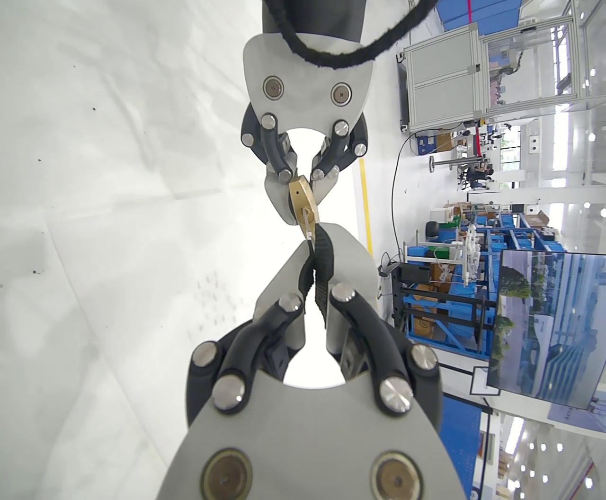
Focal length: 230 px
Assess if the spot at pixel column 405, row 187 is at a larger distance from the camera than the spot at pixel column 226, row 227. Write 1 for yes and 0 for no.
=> 1
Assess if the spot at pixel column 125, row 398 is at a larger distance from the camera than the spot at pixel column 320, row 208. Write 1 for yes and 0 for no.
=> 0
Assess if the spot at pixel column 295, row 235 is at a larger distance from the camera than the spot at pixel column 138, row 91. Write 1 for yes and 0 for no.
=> 1
